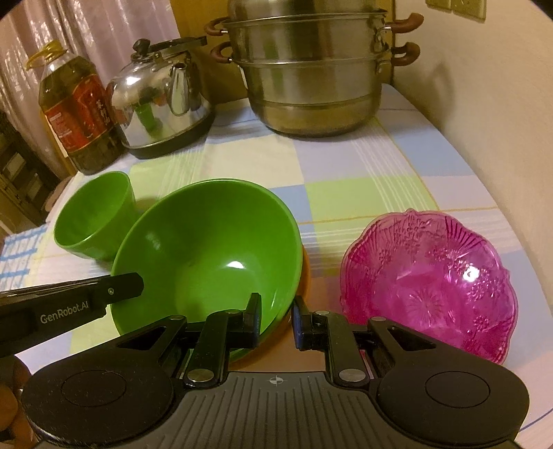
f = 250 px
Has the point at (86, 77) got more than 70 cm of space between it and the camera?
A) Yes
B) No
B
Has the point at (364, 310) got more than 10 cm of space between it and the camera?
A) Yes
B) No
A
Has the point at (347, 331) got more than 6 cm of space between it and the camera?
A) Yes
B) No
A
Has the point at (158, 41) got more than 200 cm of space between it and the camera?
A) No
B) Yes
A
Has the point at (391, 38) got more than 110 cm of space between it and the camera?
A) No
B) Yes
A
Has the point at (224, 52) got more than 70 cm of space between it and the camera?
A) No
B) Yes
A
